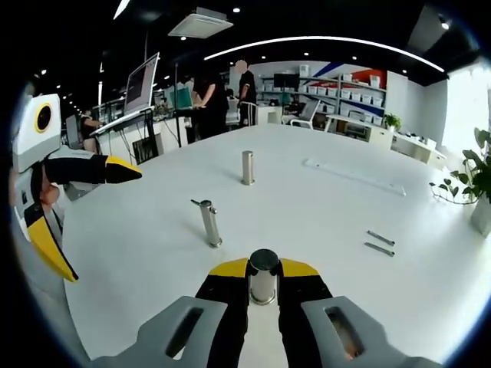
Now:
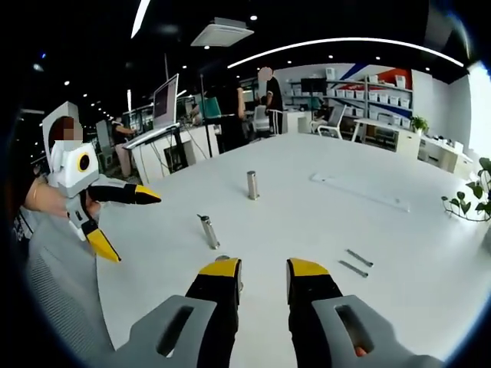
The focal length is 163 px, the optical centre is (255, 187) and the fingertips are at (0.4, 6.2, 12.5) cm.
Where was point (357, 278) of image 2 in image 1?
[384, 258]
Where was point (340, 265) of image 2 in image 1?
[365, 247]
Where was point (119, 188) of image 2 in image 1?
[84, 160]
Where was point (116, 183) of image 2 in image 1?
[81, 154]
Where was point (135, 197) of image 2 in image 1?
[105, 172]
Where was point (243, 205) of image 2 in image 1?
[238, 190]
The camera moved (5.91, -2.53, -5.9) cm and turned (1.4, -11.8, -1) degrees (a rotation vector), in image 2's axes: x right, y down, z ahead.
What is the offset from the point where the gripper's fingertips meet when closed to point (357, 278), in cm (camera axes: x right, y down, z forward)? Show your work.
In image 1: (384, 258)
Lens distortion: too large to triangulate
Depth by eye ≈ 17.0 cm
Right of the camera ≈ 14.4 cm
Down from the camera ≈ 12.8 cm
From the fingertips = (right, down, depth) - fingertips = (14.4, 12.8, 17.0) - (0.4, 6.2, 12.5) = (14.0, 6.6, 4.5) cm
Between the fingers? no
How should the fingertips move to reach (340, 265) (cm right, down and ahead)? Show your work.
In image 1: (365, 247)
Lens distortion: too large to triangulate
Depth by eye ≈ 19.6 cm
Right of the camera ≈ 12.5 cm
Down from the camera ≈ 11.5 cm
From the fingertips = (right, down, depth) - fingertips = (12.5, 11.5, 19.6) - (0.4, 6.2, 12.5) = (12.1, 5.3, 7.1) cm
Between the fingers? no
